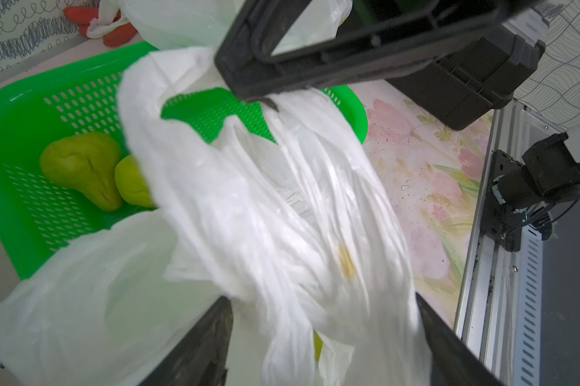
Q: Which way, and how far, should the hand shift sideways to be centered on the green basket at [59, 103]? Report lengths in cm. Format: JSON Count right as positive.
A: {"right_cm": -28.8}
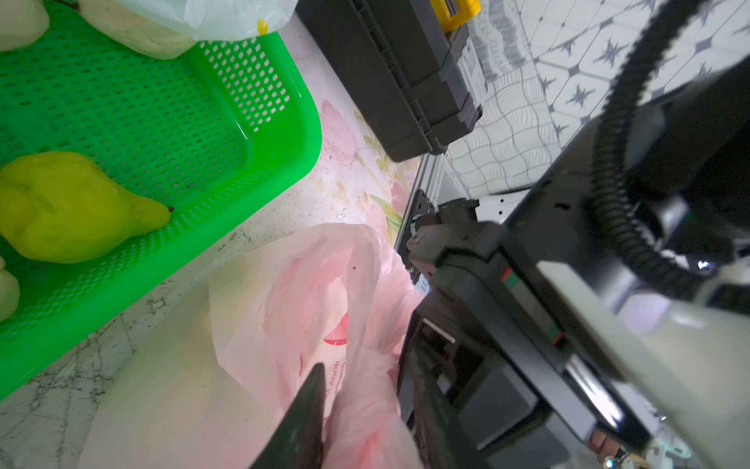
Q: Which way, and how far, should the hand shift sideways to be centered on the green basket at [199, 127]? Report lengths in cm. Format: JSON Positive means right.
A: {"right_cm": -18.5}
